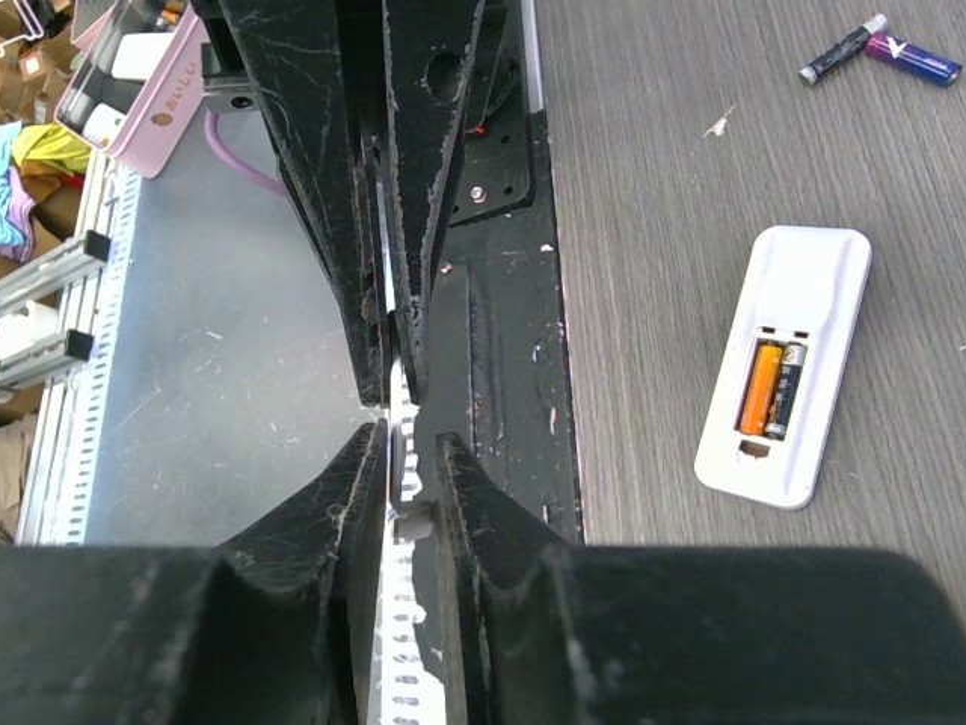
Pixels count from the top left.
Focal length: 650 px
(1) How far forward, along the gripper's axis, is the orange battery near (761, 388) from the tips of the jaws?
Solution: That'd be 0.098 metres.
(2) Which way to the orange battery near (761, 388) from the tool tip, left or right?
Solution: Right, that's it.
